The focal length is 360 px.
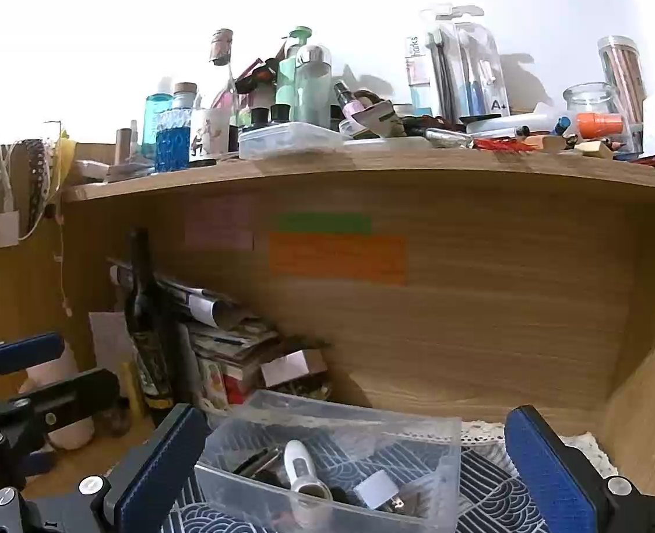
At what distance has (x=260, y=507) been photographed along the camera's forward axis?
275 mm

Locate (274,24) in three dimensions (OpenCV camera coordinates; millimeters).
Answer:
(-95, -409, 501)

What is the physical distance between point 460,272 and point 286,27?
0.47 metres

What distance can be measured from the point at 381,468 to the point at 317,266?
11.38 inches

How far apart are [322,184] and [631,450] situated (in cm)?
53.0

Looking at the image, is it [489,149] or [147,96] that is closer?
[489,149]

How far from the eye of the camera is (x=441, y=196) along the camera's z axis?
1.431 feet

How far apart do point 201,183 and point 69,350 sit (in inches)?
12.70

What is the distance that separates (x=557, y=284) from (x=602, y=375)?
153 millimetres

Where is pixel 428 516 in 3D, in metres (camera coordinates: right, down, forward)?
(0.100, 0.253, 0.292)

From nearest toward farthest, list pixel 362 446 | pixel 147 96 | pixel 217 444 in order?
pixel 217 444 → pixel 362 446 → pixel 147 96

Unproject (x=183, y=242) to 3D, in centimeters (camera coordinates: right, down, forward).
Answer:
(-25.9, -4.7, 61.0)

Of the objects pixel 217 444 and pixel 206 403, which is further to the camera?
pixel 206 403

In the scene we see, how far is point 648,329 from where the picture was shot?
0.930 ft

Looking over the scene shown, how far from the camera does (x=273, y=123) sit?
1.160ft

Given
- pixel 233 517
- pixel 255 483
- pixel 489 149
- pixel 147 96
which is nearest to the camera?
pixel 489 149

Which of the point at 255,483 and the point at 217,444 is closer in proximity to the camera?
the point at 255,483

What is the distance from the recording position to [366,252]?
1.601ft

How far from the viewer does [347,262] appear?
0.50 m

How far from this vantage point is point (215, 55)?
13.28 inches

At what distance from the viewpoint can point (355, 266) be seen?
49.7 cm

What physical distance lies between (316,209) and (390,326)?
194 mm

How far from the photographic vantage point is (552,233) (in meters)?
0.39
